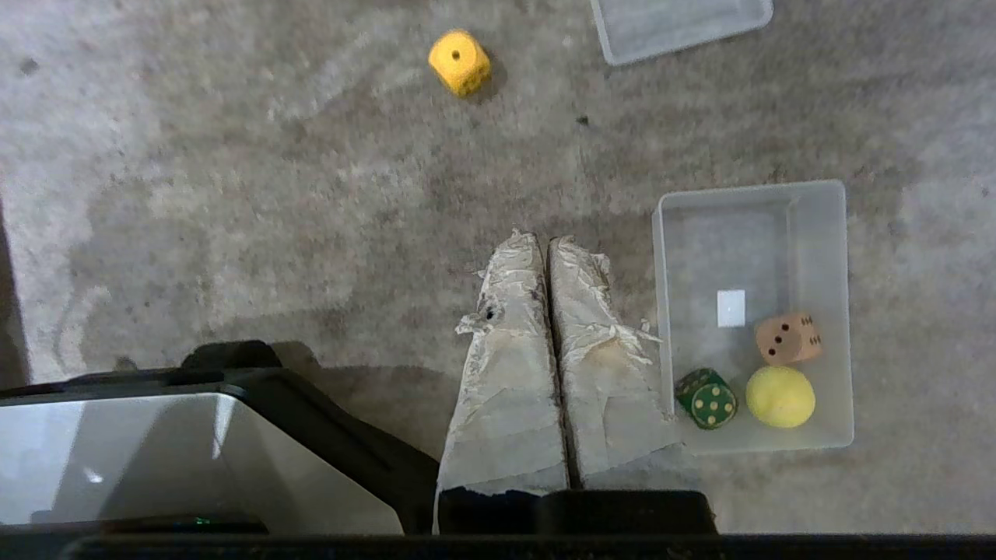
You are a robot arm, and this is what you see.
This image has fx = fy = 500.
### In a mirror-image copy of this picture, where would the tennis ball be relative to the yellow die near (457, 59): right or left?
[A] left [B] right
A

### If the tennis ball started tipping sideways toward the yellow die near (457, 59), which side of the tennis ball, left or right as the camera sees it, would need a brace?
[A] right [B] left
B

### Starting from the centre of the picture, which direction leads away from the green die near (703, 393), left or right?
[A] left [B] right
A

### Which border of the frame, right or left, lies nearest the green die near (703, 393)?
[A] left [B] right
B

